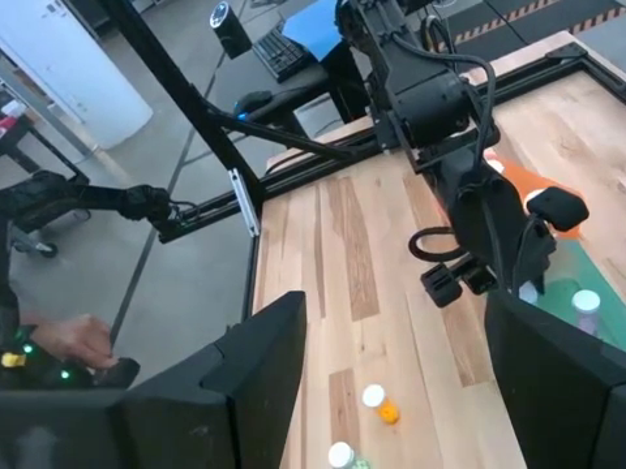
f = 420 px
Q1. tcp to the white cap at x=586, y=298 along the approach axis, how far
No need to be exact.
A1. Around 31cm forward.

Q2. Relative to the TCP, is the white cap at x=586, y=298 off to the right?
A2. yes

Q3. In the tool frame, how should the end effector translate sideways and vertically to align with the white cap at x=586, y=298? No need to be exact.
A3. Go 24cm right and 17cm down.

